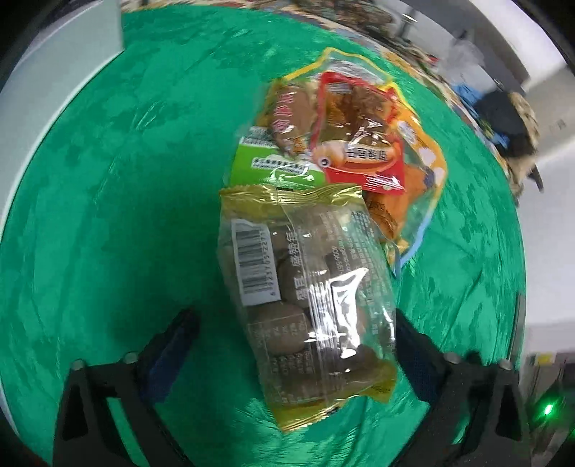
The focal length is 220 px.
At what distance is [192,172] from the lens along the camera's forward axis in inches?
5.31

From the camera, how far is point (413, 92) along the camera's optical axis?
27.5 cm

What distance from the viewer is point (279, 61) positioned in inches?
7.46

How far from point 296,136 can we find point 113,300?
6.60 inches

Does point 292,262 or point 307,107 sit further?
point 307,107

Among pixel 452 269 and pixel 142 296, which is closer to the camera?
pixel 142 296

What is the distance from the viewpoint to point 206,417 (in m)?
0.102

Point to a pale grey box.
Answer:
[54,79]

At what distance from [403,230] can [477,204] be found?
22.5 centimetres

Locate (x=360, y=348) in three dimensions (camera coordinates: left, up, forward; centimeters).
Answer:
(-2.8, -4.0, 7.8)

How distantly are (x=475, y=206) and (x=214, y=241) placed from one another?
0.356 m

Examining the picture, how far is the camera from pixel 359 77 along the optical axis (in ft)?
0.618

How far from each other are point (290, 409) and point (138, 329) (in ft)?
0.324

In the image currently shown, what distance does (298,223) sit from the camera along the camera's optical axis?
0.090 m

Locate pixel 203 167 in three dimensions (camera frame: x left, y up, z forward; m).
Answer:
(0.060, 0.055, 0.138)

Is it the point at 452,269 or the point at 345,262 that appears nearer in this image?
the point at 345,262

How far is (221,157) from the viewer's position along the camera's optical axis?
0.471 ft

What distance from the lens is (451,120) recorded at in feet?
1.006

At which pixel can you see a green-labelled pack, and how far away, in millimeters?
(273, 162), 144 millimeters
